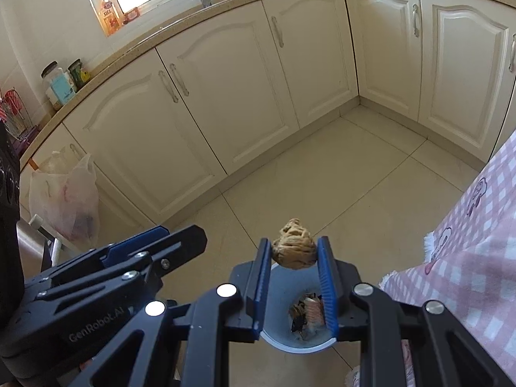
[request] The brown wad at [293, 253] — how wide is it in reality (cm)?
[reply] 2.5 cm.
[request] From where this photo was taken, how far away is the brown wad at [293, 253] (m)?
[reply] 0.118 m.
